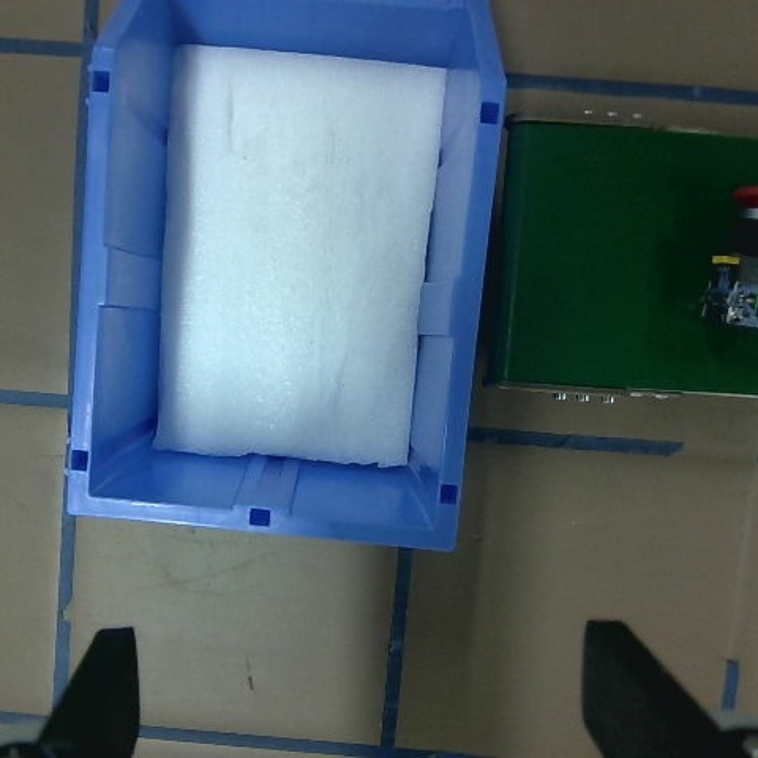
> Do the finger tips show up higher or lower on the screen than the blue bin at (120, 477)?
lower
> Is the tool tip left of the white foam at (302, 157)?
no
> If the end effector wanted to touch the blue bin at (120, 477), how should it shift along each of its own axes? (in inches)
left by 4.5 inches; down by 1.0 inches; forward by 9.9 inches
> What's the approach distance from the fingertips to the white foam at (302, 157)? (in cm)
~32.5 centimeters
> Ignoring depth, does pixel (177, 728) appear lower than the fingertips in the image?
yes
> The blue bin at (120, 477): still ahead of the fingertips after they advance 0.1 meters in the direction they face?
yes
